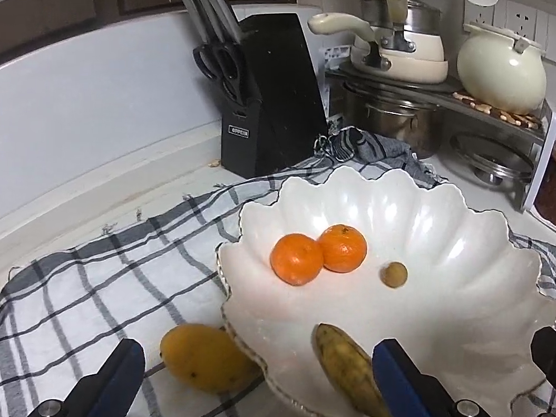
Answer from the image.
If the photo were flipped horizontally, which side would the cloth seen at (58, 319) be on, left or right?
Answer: right
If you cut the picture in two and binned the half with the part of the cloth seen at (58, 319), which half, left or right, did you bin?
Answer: left
